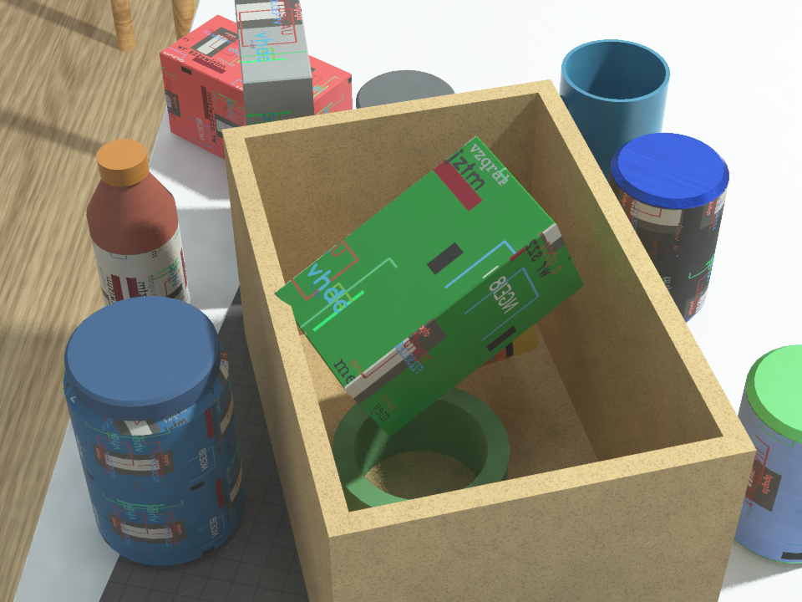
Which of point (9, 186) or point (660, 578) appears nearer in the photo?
point (660, 578)

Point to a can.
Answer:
(673, 208)

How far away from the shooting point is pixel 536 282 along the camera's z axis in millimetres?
740

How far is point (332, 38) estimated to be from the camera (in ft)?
3.971

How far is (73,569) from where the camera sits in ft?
2.710

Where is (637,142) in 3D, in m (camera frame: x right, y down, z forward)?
(0.151, -0.101, 0.924)

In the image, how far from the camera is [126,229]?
88.2 cm

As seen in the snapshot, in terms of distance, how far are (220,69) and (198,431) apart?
1.229 feet

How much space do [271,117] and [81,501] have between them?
0.256m

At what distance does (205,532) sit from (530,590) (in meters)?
0.206

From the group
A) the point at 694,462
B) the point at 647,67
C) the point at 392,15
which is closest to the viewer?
the point at 694,462

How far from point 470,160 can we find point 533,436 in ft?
0.729

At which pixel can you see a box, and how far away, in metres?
[433, 286], 0.713 metres

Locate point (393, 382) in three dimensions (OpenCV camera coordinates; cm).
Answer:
(-0.4, 4.1, 73.0)

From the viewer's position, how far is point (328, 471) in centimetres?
65.5

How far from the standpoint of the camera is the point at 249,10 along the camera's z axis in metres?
0.908

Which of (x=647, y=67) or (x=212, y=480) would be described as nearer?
(x=212, y=480)

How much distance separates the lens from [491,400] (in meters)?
0.910

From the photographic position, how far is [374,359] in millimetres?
707
